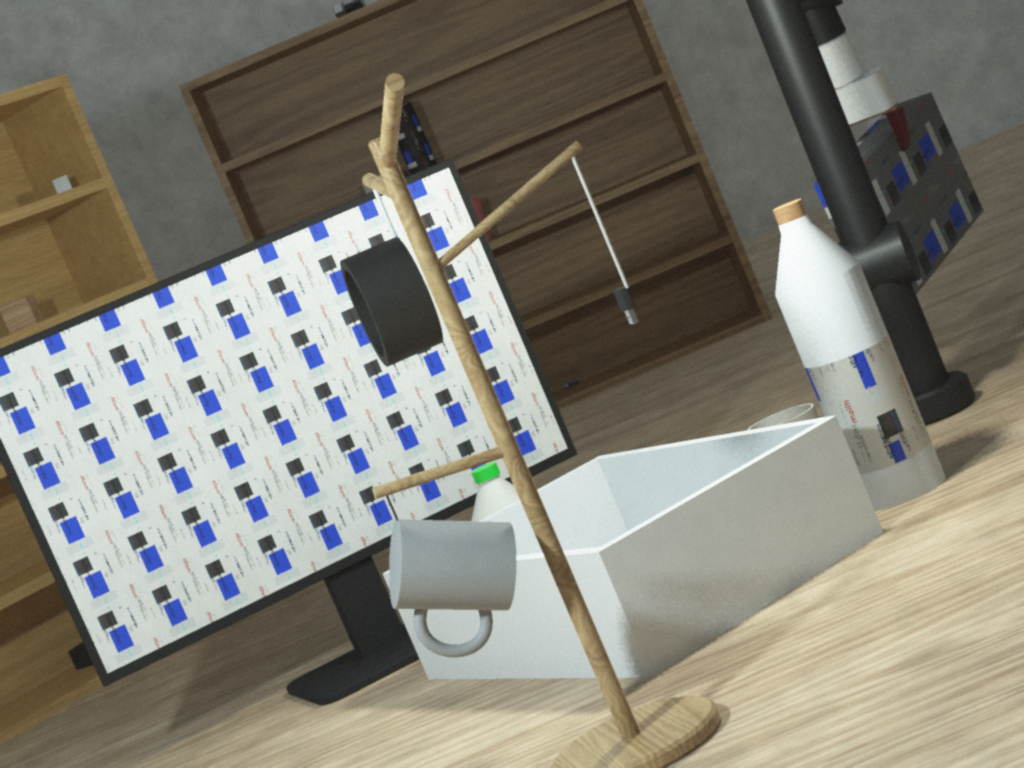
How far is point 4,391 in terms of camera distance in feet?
7.154

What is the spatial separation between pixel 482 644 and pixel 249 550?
2.409ft

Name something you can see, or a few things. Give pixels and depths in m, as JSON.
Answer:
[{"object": "monitor", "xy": [259, 438], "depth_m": 2.276}]

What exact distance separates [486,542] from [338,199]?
2382 millimetres

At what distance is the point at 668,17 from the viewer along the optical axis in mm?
5479

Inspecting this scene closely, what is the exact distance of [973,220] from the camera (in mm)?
2795

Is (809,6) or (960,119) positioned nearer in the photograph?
(809,6)

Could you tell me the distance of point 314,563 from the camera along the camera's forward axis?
229.2 cm

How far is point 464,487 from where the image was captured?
235.9 cm

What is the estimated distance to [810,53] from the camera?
7.597 feet

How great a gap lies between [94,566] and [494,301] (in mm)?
541

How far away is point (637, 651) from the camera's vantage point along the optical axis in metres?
1.803

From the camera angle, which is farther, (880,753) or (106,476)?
(106,476)

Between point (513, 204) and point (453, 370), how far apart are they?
79.2cm

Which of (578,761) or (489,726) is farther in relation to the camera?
(489,726)

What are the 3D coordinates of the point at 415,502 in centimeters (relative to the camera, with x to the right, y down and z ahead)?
(-10.8, 13.3, 233.7)

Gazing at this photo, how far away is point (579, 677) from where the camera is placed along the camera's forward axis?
1899mm

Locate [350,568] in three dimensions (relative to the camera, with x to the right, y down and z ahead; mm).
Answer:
(-180, 206, 2317)
